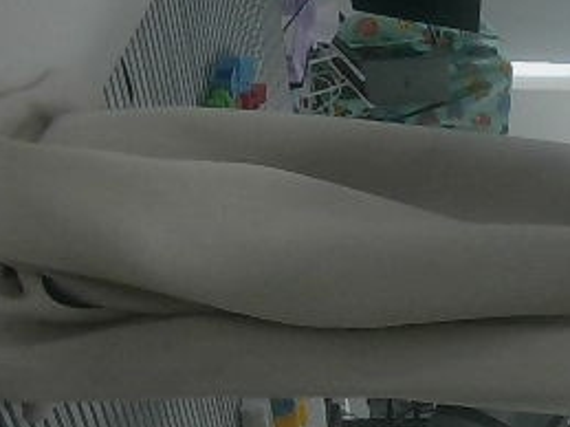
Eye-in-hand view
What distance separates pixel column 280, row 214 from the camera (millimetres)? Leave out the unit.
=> 733
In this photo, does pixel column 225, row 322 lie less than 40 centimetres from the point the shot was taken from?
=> No
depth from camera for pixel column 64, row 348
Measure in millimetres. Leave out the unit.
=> 796
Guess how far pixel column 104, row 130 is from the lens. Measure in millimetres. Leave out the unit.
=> 821
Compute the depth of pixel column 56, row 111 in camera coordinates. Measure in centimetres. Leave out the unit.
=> 91.8
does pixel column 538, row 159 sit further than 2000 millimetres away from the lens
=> No
